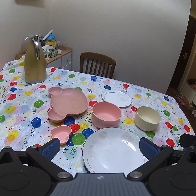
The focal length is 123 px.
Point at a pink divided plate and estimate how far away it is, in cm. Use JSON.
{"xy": [68, 104], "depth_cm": 53.3}
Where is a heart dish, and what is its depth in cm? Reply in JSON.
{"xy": [61, 134], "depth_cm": 39.7}
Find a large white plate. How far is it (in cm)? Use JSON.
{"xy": [113, 150], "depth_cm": 37.9}
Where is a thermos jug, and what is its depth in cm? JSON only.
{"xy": [35, 63], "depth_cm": 57.4}
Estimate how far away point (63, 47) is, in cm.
127.0
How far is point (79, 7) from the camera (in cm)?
102.3
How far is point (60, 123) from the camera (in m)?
0.438
